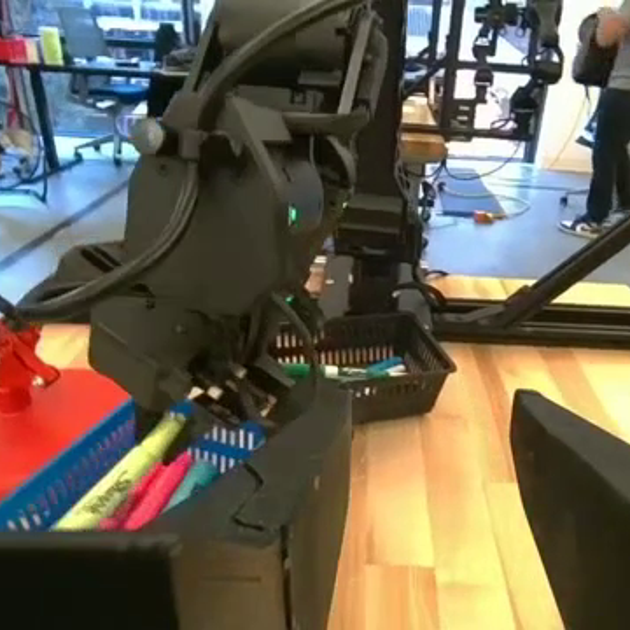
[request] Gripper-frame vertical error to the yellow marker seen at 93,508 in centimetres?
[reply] A correction of 15.2 centimetres down.
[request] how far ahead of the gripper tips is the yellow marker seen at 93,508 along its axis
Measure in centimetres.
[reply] Around 16.5 centimetres forward.
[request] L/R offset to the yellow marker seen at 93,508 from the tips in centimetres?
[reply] Probably 17.4 centimetres left.
